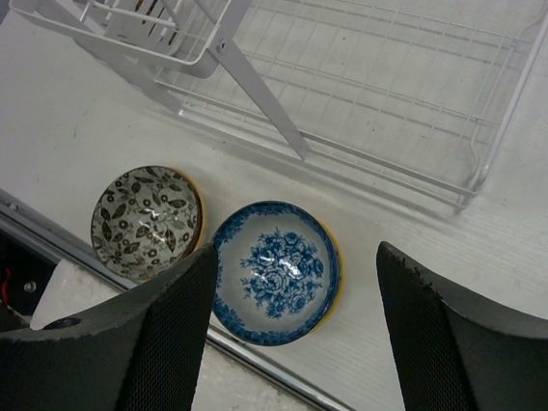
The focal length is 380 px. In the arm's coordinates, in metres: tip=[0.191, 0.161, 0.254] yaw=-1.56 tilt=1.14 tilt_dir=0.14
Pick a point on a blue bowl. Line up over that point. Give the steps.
Blue bowl: at (279, 261)
Spot straight below the gripper: (368, 270)
Error right in the picture: about -0.080 m
Error up in the picture: about 0.008 m
Picture right, in the arm's axes = (cos(yaw), sin(yaw)) = (cos(-1.56), sin(-1.56)) = (0.011, -1.000)
Picture up, in the arm's axes = (-sin(yaw), cos(yaw)) = (1.000, 0.011)
Move = error right * picture right + error up * picture up = -0.080 * (0.011, -1.000) + 0.008 * (1.000, 0.011) = (0.007, 0.080) m
Goal = tip + move = (0.191, 0.161) + (0.007, 0.080) = (0.198, 0.241) m
Length of the move = sqrt(0.007^2 + 0.080^2) = 0.080 m
Lined up already (within 0.02 m)? 0.080 >= 0.02, so no
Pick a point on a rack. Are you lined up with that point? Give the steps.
Rack: at (380, 67)
Spot straight below the gripper: (368, 270)
Error right in the picture: about 0.024 m
Error up in the picture: about 0.224 m
Picture right, in the arm's axes = (cos(yaw), sin(yaw)) = (cos(-1.56), sin(-1.56)) = (0.011, -1.000)
Picture up, in the arm's axes = (-sin(yaw), cos(yaw)) = (1.000, 0.011)
Move = error right * picture right + error up * picture up = 0.024 * (0.011, -1.000) + 0.224 * (1.000, 0.011) = (0.224, -0.022) m
Goal = tip + move = (0.191, 0.161) + (0.224, -0.022) = (0.415, 0.139) m
Length of the move = sqrt(0.224^2 + (-0.022)^2) = 0.225 m
Lined up (within 0.02 m)? 0.225 >= 0.02, so no
